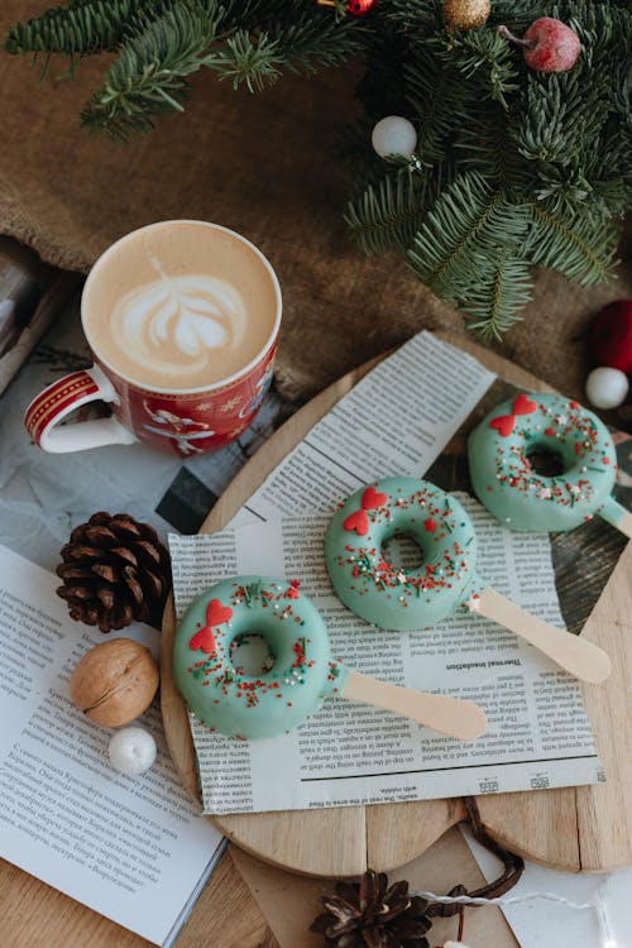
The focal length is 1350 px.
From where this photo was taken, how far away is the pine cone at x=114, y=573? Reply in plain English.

23.4 inches, roughly.

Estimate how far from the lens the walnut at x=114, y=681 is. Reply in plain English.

Roughly 22.8 inches from the viewpoint.

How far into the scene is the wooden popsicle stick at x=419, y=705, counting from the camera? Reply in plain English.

It's about 23.0 inches away.

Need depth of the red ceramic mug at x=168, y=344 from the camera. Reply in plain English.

Looks like 22.8 inches.

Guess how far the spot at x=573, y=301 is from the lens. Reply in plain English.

That's 27.3 inches.

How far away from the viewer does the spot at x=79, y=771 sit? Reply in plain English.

The depth is 23.3 inches.

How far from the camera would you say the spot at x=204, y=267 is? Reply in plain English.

About 23.2 inches from the camera.

